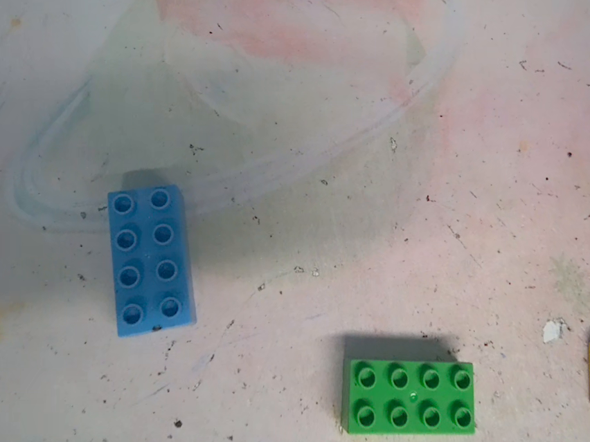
the blue square brick at <147, 222> measured width:
34 millimetres
the green brick at <406, 398> long side:
62 millimetres
the green brick at <406, 398> camera distance:
224 millimetres
the blue square brick at <147, 222> distance from lens:
220 millimetres
